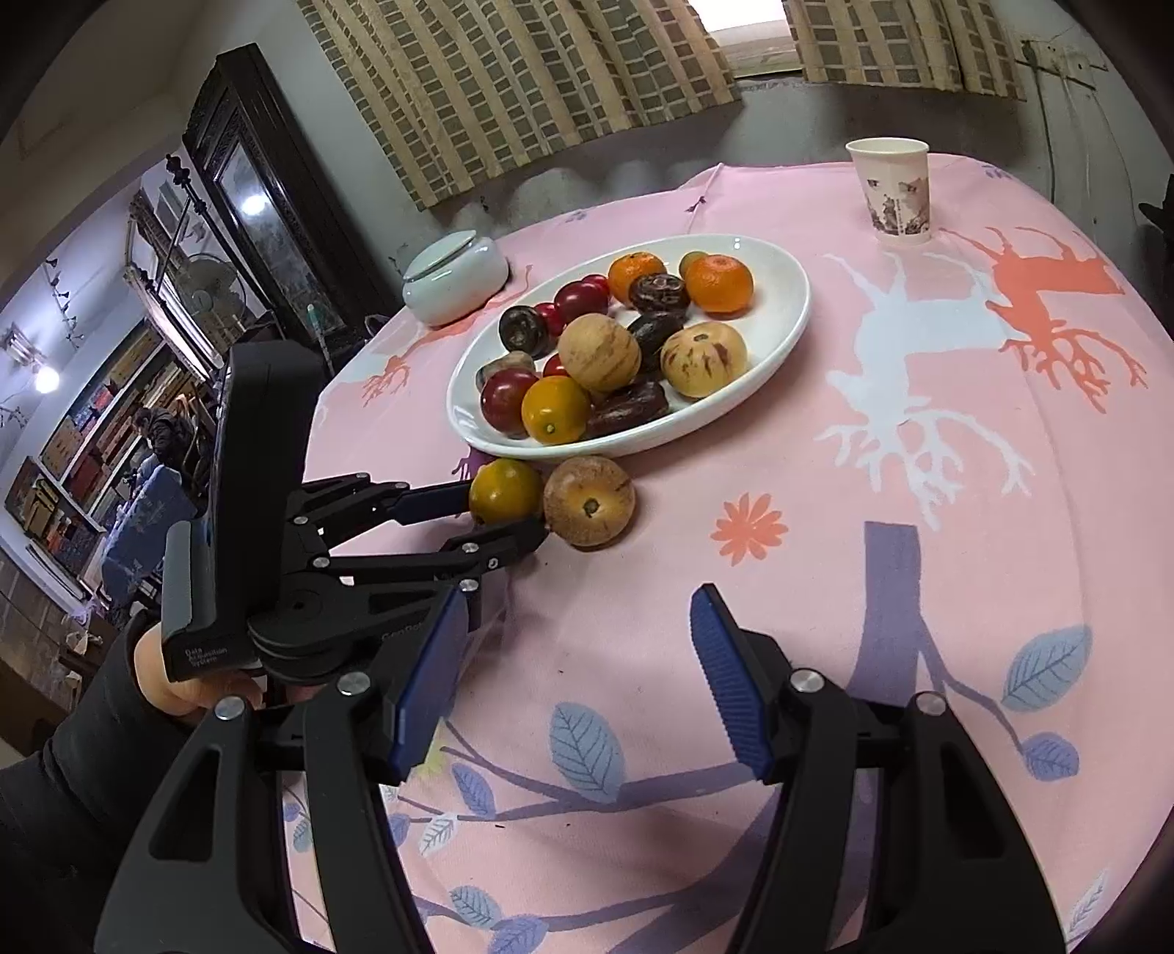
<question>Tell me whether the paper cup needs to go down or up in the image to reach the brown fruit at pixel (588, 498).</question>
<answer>Down</answer>
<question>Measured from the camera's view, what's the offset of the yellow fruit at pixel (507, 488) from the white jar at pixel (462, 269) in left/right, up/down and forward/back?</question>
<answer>Right: 4.1 inches, down: 9.8 inches, back: 10.3 inches</answer>
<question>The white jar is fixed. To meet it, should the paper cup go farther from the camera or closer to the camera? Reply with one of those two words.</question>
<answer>Farther</answer>
